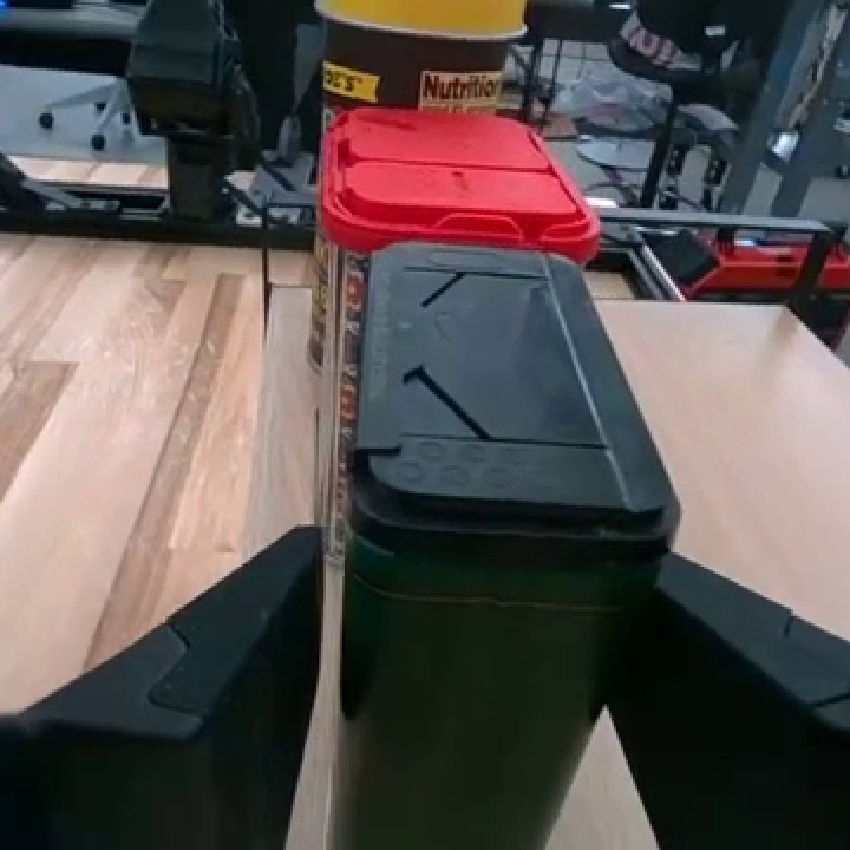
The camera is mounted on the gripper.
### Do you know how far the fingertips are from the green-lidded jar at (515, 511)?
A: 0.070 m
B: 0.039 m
B

